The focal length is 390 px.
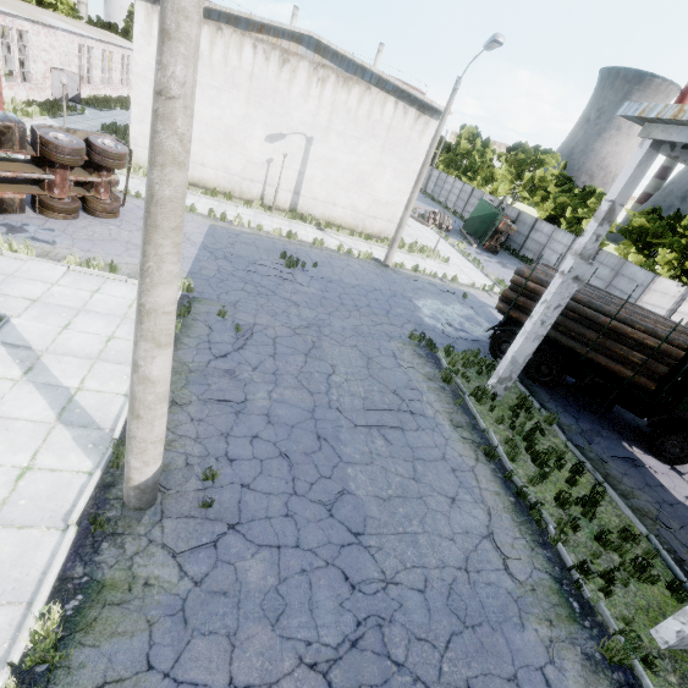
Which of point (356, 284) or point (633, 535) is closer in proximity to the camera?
point (633, 535)

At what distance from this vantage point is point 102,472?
249 inches

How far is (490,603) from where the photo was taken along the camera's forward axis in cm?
668

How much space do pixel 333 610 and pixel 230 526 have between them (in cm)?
206

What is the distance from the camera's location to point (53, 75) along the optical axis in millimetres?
30772

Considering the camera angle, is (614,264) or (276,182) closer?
(276,182)

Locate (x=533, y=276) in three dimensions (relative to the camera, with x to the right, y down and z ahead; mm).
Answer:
(6717, -2388, 14104)

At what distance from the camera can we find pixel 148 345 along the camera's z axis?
457 cm

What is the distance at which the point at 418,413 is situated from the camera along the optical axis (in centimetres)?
1073

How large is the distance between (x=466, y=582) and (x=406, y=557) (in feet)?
3.71

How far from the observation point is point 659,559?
897 cm

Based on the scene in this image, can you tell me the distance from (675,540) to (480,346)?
336 inches

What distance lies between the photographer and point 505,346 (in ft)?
50.2

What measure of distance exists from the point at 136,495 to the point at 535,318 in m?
10.8

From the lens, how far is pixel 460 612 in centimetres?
636

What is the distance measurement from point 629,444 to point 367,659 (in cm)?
1212

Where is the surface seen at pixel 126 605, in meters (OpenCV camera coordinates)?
(-2.85, 3.41, 4.97)

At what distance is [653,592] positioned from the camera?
26.5 feet

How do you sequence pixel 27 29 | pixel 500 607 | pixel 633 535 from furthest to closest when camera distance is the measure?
pixel 27 29, pixel 633 535, pixel 500 607

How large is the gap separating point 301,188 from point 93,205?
12398 mm

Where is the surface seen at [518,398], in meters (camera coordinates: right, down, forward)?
(5.89, 1.86, 13.31)

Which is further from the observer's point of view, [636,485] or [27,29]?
[27,29]

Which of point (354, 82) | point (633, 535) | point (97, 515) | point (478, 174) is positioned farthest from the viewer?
point (478, 174)
